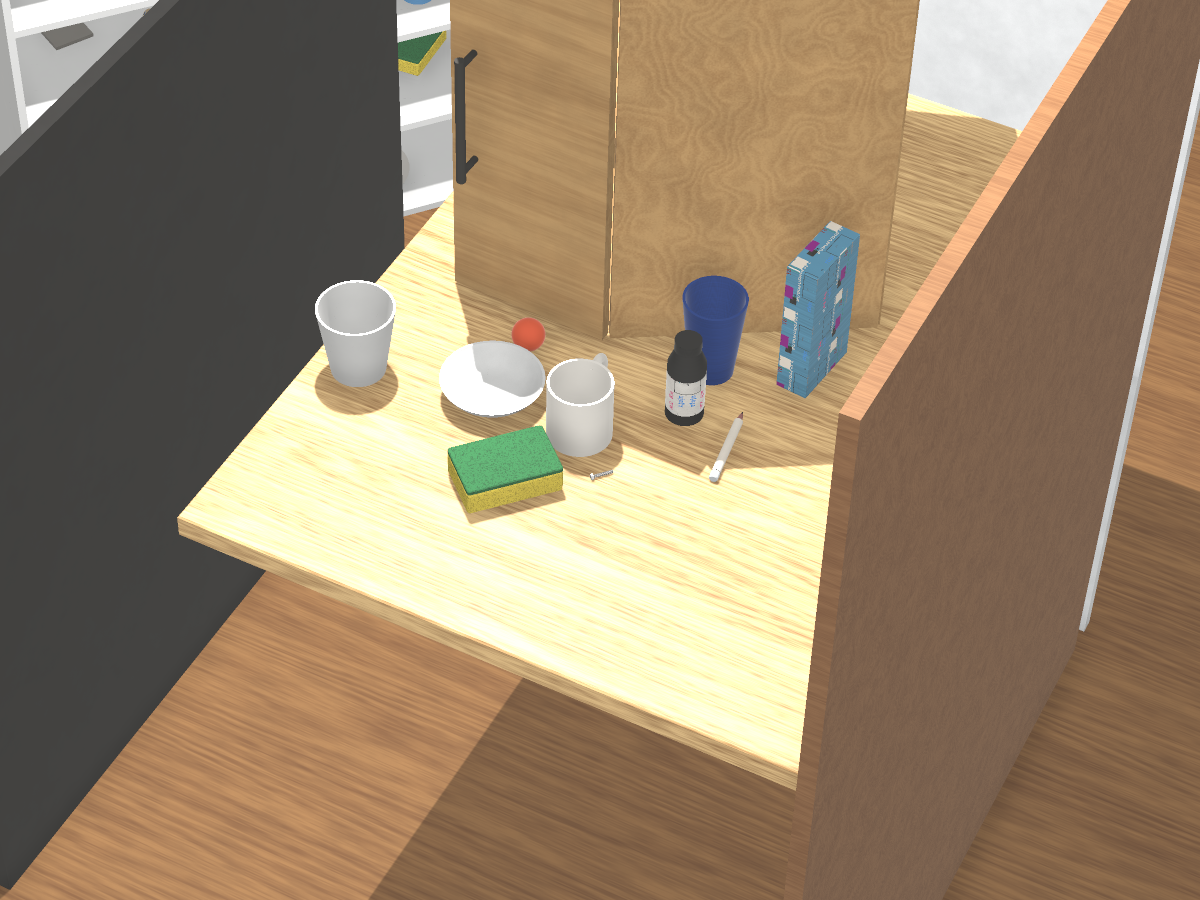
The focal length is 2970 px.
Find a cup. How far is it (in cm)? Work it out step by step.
Location: (716, 322)
Edges: (716, 276), (716, 384)
Size in pixels = 384 - 276 = 108 px
Real size ≈ 11.9 cm
Depth = focal length × real size / size in pixels = 2970 × 11.9 / 108 = 327.2 cm
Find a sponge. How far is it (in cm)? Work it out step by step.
Location: (505, 469)
Edges: (453, 482), (557, 456)
Size in pixels = √((557 - 453)² + (482 - 456)²) = 107 px
Real size ≈ 11.4 cm
Depth = focal length × real size / size in pixels = 2970 × 11.4 / 107 = 316.4 cm
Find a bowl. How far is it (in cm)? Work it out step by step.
Location: (492, 378)
Edges: (439, 379), (544, 379)
Size in pixels = 544 - 439 = 105 px
Real size ≈ 11.5 cm
Depth = focal length × real size / size in pixels = 2970 × 11.5 / 105 = 325.3 cm
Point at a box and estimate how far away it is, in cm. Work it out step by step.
Location: (817, 309)
Edges: (807, 395), (826, 225)
Size in pixels = √((826 - 807)² + (395 - 225)²) = 171 px
Real size ≈ 19.6 cm
Depth = focal length × real size / size in pixels = 2970 × 19.6 / 171 = 340.4 cm
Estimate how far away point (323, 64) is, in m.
3.83
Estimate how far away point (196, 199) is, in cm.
363.7
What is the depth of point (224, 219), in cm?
372.5
